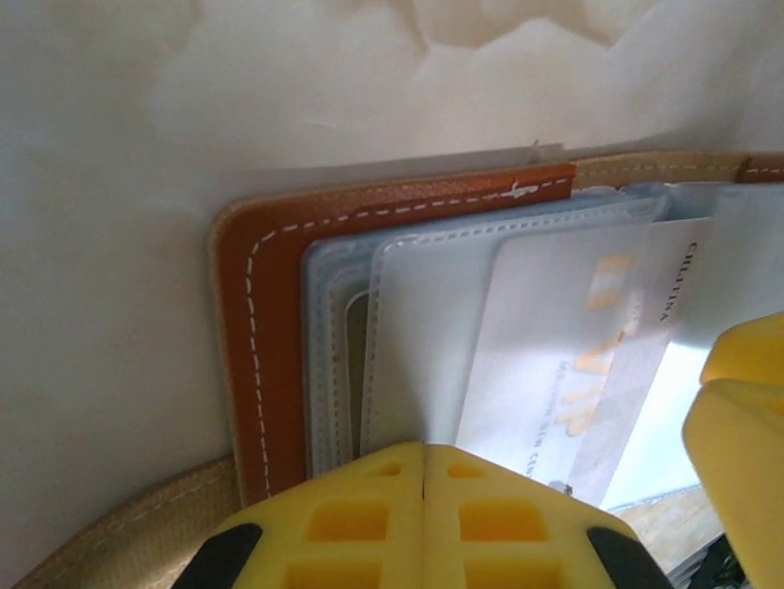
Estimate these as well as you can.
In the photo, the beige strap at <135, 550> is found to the left of the gripper.
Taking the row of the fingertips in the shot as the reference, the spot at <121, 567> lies below it.
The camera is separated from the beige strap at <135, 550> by 7.8 cm.
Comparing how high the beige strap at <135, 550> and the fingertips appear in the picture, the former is lower.
